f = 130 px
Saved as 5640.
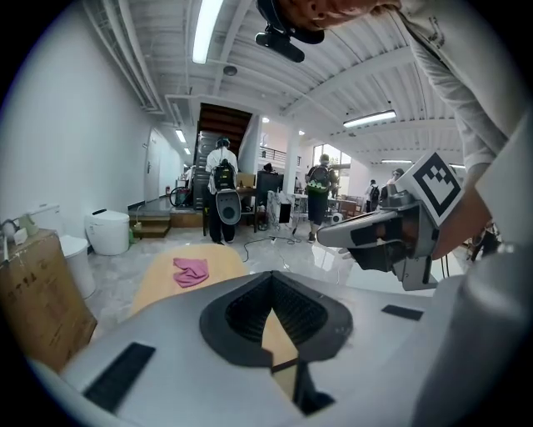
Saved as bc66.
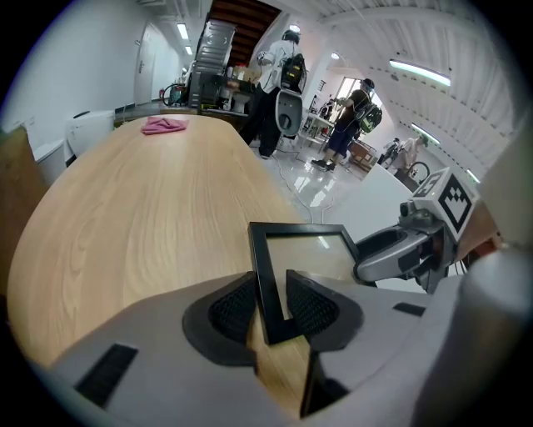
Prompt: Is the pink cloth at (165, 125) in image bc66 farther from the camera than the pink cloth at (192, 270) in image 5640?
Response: Nope

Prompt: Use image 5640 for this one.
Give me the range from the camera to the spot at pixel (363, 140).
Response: About 3.27 m

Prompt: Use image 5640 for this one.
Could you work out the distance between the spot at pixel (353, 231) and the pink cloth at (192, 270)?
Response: About 0.61 m

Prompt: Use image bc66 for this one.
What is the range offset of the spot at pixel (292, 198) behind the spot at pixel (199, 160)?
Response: About 0.82 m

